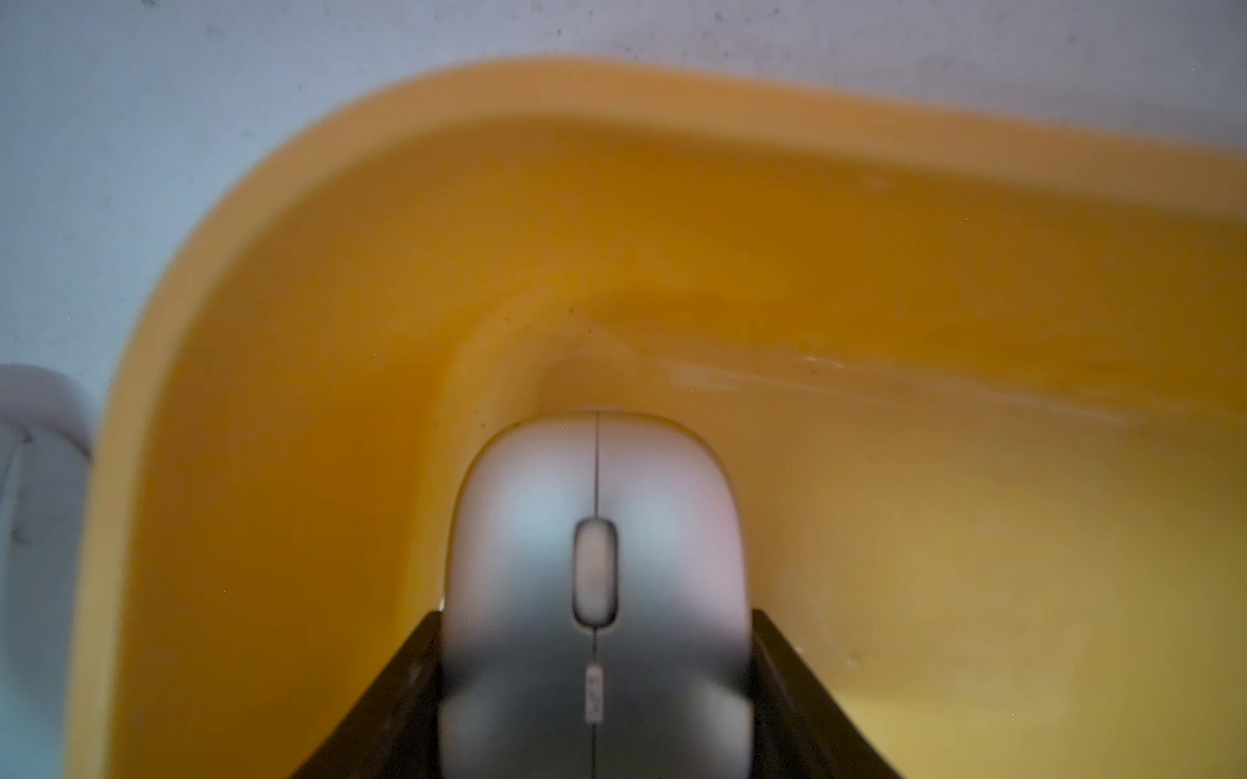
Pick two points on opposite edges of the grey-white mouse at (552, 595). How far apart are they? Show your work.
Real span ≈ 5.4 cm
Edges: (445, 595), (747, 595)
Span in pixels = 747 - 445 = 302 px
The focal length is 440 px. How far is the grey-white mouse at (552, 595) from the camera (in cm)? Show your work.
Distance = focal length · real span / span in pixels = 440 · 5.4 / 302 = 7.9 cm
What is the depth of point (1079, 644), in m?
0.10
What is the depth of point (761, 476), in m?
0.11
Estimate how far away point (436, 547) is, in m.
0.11
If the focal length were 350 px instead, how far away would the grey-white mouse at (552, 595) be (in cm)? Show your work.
Distance = focal length · real span / span in pixels = 350 · 5.4 / 302 = 6.3 cm
